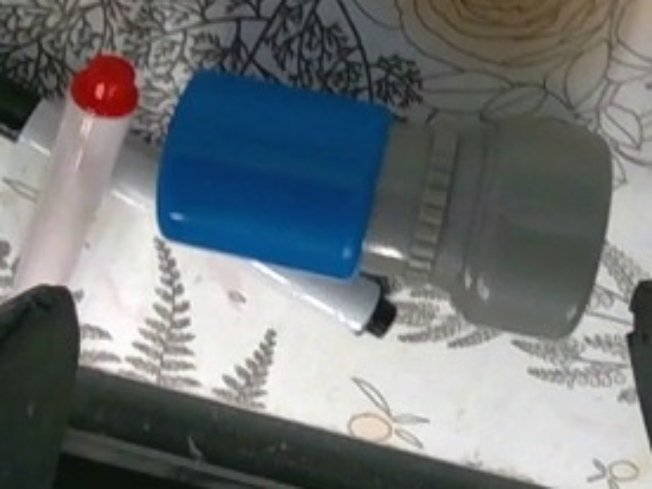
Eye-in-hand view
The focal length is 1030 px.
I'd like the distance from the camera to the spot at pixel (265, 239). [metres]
roughly 0.149 m
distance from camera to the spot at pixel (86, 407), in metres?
roughly 0.229 m
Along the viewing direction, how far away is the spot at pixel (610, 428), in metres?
roughly 0.202 m
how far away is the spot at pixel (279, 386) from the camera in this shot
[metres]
roughly 0.205 m
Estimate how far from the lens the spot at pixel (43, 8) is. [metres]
roughly 0.162 m
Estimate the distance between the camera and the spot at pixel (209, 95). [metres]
roughly 0.149 m
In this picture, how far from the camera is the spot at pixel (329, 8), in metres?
roughly 0.156 m
